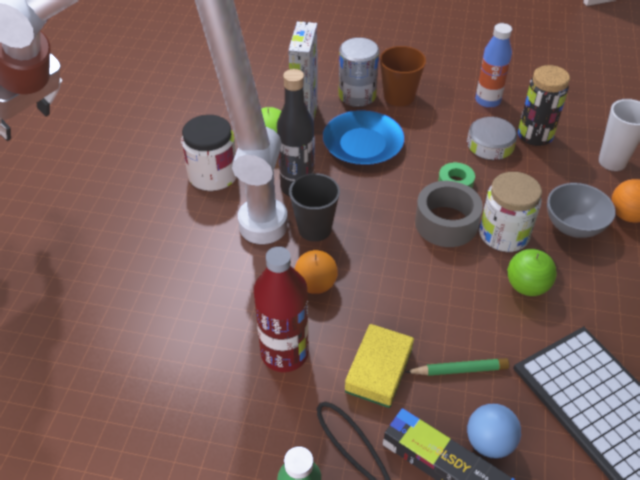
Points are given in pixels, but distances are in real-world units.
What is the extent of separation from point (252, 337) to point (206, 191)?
316mm

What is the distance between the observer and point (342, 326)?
1.088 meters

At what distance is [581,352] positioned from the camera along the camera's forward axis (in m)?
1.037

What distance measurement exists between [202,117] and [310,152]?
197 millimetres

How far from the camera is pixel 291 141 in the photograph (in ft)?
3.837

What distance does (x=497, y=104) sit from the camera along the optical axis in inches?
56.13

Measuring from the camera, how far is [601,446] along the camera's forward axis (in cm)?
94.4

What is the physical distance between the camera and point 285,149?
1188mm

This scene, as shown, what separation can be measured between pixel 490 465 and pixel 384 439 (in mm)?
135

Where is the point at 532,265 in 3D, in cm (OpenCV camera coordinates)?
(31.1, 3.7, 108.2)

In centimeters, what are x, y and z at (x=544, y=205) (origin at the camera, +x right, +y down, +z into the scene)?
(37.9, -5.8, 125.1)

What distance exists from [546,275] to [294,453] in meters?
0.490

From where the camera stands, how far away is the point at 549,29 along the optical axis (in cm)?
160.1

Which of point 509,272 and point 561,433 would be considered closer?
point 561,433

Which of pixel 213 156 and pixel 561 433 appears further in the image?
pixel 213 156

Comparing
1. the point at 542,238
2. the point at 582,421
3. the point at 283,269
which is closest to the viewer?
the point at 283,269

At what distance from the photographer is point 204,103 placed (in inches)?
56.48
